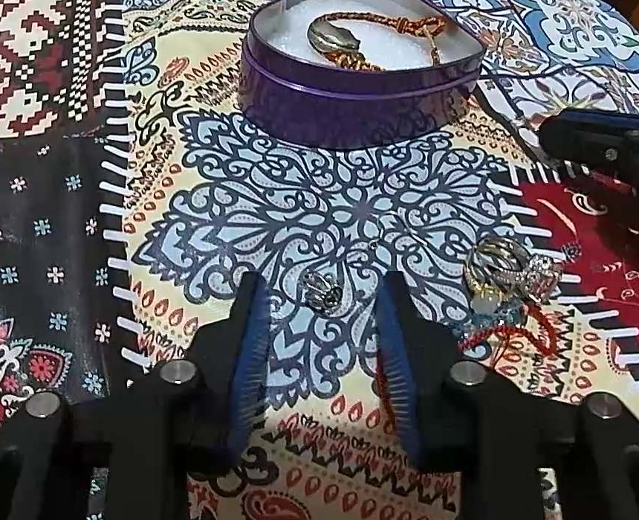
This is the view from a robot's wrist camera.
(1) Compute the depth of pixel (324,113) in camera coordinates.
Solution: approximately 15.0 cm
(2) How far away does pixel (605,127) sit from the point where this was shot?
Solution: approximately 14.7 cm
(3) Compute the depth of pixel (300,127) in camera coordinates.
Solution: approximately 15.7 cm
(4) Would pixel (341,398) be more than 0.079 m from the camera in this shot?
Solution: yes
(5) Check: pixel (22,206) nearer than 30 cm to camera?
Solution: yes
